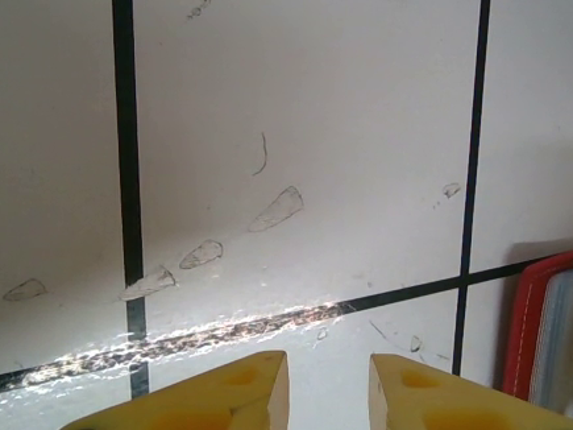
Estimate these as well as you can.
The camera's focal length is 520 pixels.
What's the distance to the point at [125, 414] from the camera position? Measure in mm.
~71 mm
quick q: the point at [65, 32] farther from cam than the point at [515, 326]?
No
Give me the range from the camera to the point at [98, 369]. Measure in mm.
~117 mm
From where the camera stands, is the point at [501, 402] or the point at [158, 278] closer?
The point at [501, 402]
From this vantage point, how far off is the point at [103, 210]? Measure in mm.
~110 mm
